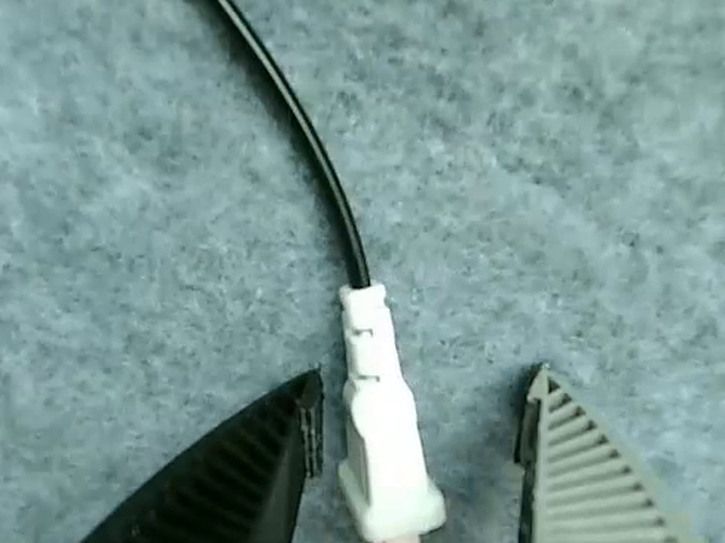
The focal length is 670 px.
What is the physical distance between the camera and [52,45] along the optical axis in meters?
0.102

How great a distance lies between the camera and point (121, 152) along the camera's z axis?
10.7 centimetres

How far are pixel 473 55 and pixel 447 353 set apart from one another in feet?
0.162

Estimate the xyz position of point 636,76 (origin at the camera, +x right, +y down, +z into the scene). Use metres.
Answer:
(0.042, -0.030, 0.104)

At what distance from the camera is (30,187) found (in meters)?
0.108

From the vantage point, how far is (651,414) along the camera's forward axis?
4.79 inches

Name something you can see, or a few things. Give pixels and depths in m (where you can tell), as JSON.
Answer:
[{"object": "grey carpet", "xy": [61, 236], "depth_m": 0.111}, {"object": "small white moulded two-prong plug", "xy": [381, 438], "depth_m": 0.105}, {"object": "thin black cable", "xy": [283, 103]}]

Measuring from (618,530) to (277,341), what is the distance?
0.199 feet

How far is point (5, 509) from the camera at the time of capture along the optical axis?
0.127m

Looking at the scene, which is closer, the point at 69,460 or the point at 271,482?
the point at 271,482

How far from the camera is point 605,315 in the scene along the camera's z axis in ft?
0.379

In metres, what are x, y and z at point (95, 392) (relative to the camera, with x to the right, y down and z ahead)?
(-0.048, 0.022, 0.119)

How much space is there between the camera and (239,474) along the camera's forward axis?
0.100 metres

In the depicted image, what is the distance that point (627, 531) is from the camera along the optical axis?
0.282 feet

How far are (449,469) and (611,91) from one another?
2.82 inches

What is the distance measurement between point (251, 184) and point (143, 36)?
0.088 feet
